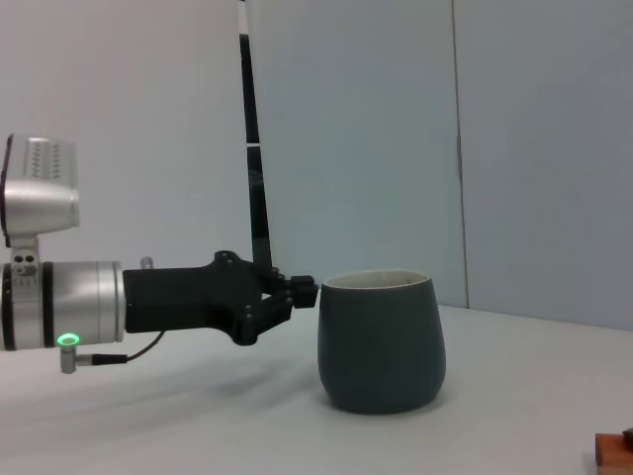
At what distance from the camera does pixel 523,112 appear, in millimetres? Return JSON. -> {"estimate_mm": 616}
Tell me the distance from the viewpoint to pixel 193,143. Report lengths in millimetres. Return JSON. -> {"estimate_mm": 897}
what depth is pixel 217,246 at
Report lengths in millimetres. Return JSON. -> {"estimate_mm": 939}
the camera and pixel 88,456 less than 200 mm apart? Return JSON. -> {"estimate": false}
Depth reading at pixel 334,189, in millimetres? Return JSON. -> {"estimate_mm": 853}
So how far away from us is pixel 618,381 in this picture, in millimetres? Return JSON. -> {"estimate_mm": 442}
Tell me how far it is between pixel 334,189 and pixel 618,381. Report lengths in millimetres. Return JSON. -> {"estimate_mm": 489}
